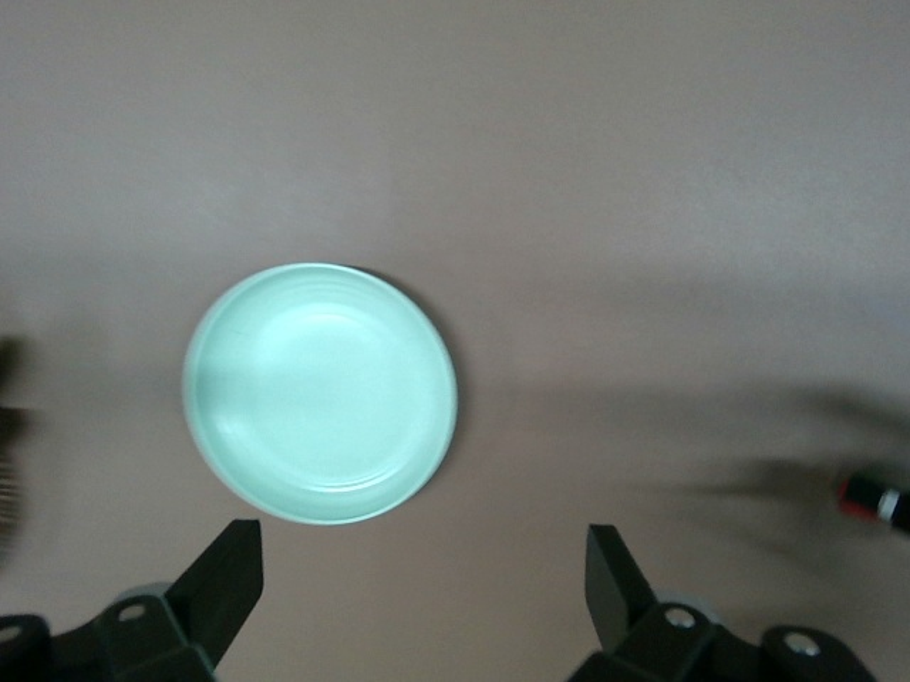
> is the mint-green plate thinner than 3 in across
nope
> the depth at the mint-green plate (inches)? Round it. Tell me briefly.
Close to 17 in.
